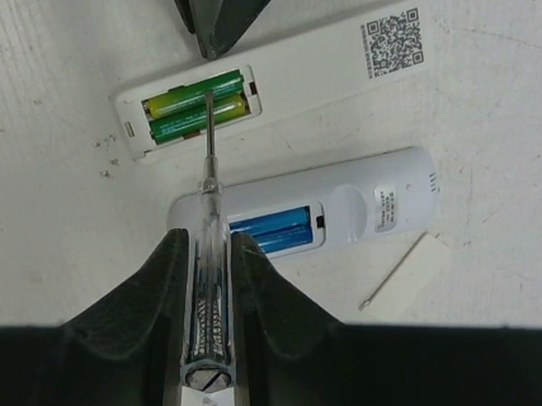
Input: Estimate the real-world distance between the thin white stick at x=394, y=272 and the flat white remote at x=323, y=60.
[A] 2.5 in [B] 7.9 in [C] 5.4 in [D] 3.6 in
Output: C
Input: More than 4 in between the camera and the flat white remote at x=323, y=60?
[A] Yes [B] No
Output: A
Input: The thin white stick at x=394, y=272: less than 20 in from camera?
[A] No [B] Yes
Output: B
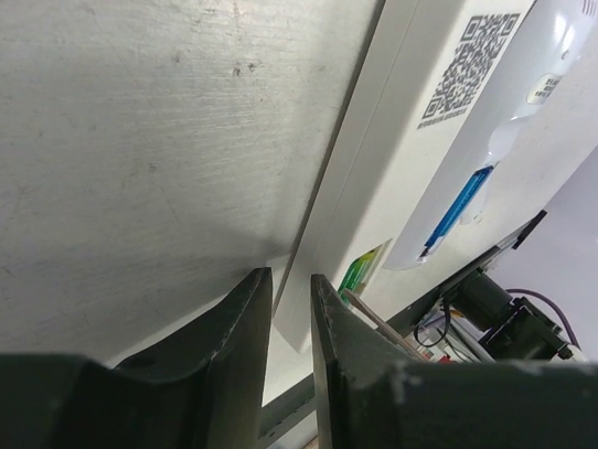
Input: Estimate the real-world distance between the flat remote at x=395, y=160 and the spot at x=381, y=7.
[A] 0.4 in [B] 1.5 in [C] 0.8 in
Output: B
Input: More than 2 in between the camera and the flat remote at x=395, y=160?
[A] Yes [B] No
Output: A
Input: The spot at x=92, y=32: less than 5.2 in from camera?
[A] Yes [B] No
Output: A
